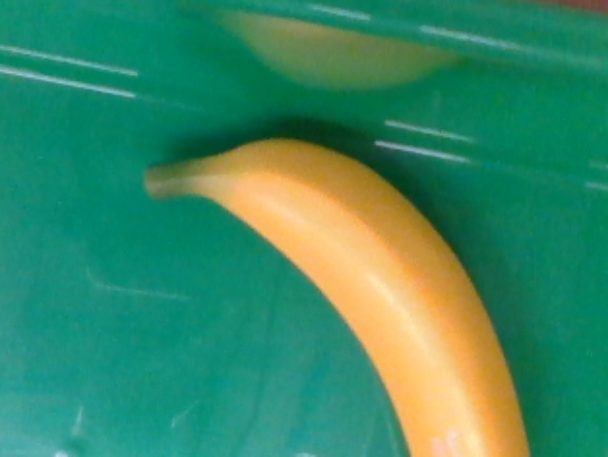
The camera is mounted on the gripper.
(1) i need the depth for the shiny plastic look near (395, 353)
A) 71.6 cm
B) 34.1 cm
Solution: B)
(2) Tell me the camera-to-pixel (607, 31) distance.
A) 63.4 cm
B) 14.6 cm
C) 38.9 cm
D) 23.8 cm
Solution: D)
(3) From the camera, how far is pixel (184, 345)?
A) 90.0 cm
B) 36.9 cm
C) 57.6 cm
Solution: B)
